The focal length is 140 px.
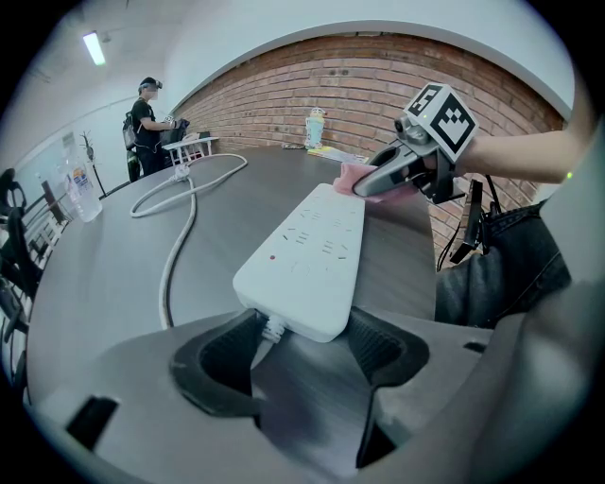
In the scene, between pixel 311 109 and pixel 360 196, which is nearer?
pixel 360 196

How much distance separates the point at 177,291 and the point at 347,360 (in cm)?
15.9

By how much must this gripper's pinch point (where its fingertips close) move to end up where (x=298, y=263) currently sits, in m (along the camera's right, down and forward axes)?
(-0.012, -0.035, 0.002)

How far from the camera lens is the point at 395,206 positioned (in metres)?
0.28

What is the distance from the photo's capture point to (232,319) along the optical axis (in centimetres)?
6.4

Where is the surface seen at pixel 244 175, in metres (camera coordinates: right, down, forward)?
(-0.148, -0.164, 0.330)

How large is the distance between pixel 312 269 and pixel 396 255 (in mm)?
132

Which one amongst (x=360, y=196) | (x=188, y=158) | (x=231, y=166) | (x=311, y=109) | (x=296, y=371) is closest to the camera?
(x=296, y=371)

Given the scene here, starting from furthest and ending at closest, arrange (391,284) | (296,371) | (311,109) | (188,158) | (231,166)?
(188,158)
(311,109)
(231,166)
(391,284)
(296,371)

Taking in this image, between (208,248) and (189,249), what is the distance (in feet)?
0.08

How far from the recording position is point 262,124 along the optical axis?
3.045 feet

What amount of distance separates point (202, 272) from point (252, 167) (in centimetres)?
35.8

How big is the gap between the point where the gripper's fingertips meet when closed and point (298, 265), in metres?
0.04

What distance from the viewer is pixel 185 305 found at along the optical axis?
9.8 centimetres

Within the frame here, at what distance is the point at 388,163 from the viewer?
165mm

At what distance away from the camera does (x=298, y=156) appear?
53.8cm

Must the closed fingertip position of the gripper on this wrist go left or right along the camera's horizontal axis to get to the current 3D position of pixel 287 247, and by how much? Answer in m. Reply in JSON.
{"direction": "left", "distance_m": 0.021}

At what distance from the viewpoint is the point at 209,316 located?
0.320ft

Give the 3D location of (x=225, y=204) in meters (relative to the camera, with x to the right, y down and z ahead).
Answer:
(-0.131, -0.060, 0.221)

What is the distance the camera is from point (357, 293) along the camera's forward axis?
0.13m

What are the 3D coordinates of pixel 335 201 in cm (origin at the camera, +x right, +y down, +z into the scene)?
(4.5, -5.4, 19.4)

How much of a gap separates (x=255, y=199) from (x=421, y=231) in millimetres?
311

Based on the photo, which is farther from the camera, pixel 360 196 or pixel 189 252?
pixel 360 196

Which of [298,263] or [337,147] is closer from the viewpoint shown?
[298,263]

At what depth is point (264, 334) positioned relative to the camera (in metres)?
0.08

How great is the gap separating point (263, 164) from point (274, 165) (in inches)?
1.46

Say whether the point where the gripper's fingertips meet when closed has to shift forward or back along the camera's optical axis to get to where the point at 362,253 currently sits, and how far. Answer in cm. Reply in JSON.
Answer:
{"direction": "forward", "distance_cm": 5.7}
